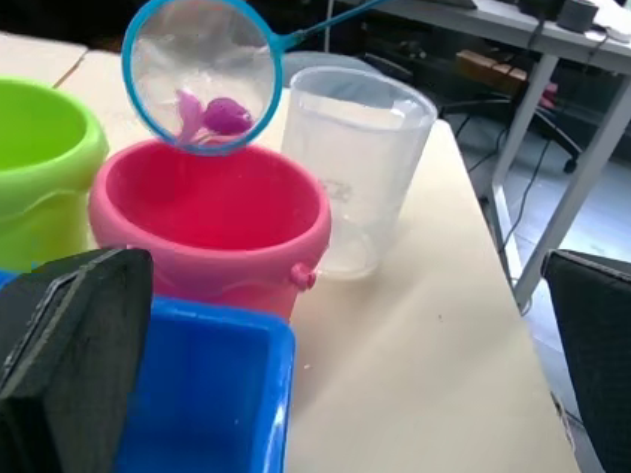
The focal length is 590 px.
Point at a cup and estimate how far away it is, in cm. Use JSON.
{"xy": [358, 126], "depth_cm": 32.1}
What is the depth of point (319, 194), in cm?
28.3
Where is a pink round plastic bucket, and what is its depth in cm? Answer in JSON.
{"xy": [163, 203], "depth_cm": 30.8}
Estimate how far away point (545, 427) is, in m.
0.325
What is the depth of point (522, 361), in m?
0.364
